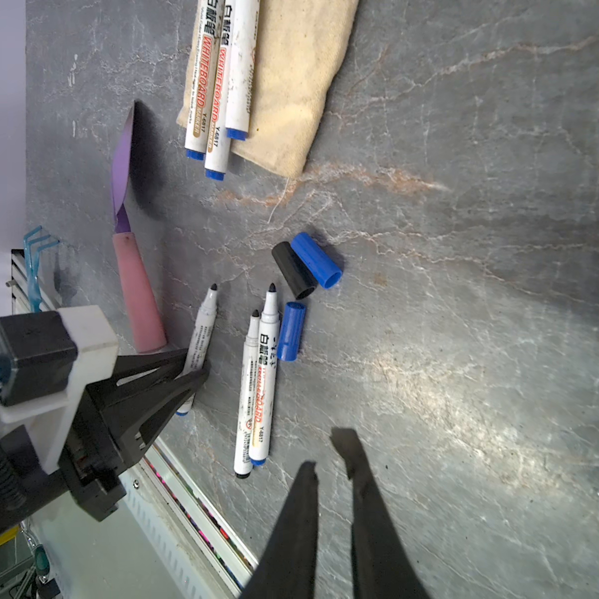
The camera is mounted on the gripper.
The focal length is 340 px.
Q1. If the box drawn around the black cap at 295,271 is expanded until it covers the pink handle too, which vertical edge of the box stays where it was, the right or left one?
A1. Right

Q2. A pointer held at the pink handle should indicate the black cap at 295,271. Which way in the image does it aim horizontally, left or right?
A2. Right

